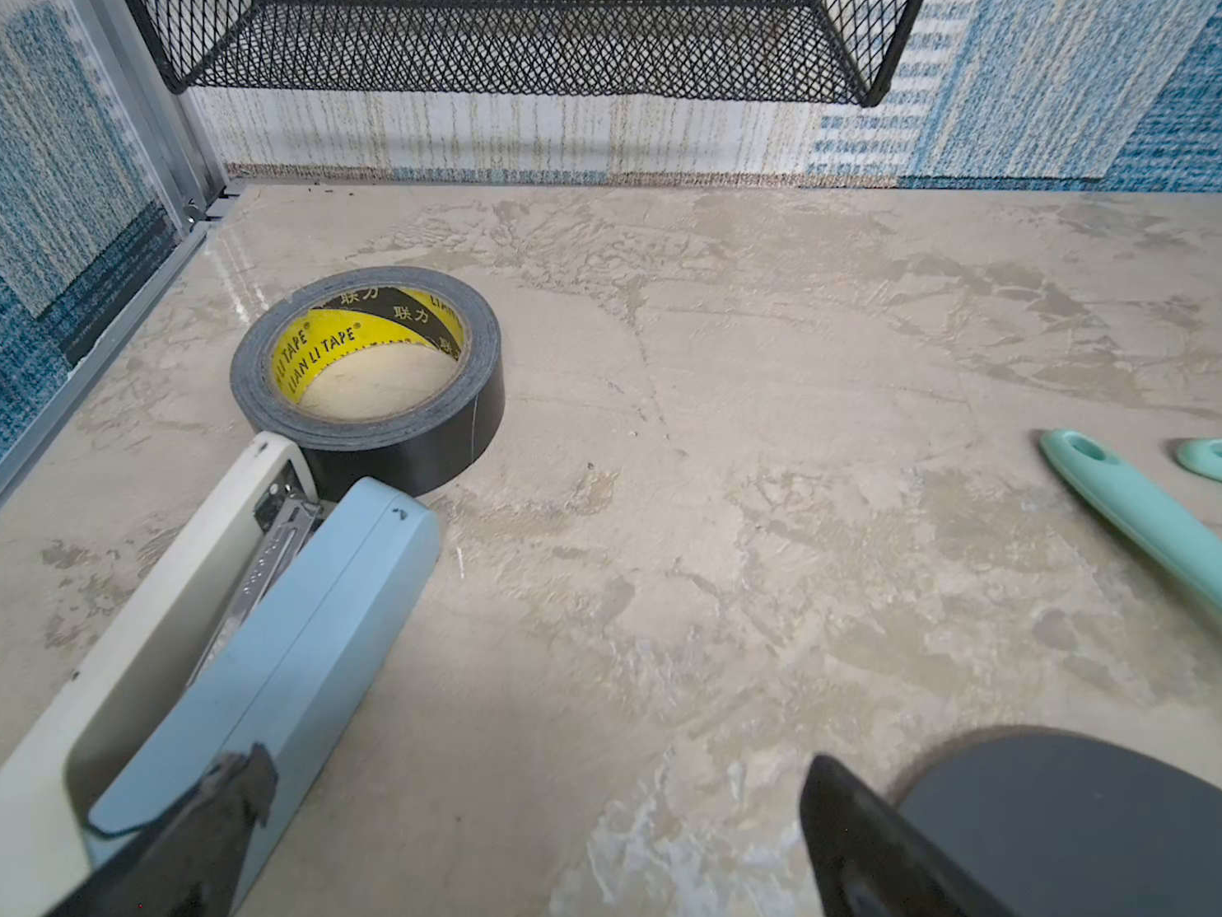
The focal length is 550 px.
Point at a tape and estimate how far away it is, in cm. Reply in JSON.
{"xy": [384, 306], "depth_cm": 25.3}
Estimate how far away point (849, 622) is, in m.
0.178
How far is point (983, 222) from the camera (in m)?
0.326
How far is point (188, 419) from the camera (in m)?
0.243
